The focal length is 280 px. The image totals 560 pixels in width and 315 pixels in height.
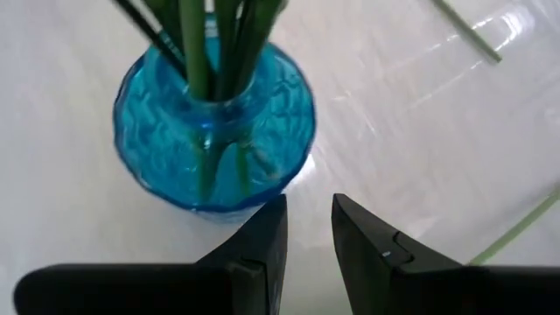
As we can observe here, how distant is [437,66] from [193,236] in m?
0.21

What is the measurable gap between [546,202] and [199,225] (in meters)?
0.23

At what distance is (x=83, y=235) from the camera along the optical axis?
0.15 metres

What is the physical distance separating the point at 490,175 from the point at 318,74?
13.6 cm

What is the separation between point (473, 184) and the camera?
0.19 m

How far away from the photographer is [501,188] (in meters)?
0.19

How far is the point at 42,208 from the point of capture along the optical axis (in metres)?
0.15

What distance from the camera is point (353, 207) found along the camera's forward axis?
90 millimetres

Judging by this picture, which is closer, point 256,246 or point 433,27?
point 256,246

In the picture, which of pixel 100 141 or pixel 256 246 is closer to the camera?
pixel 256 246

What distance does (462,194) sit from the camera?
0.18m

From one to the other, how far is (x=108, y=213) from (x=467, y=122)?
237 mm

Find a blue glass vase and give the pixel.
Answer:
[214, 131]

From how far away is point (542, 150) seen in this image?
0.20m

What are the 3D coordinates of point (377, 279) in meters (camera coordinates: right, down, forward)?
(0.022, 0.028, 0.066)

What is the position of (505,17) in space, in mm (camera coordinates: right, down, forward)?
(184, -118, 232)

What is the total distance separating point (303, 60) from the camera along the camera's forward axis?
193mm
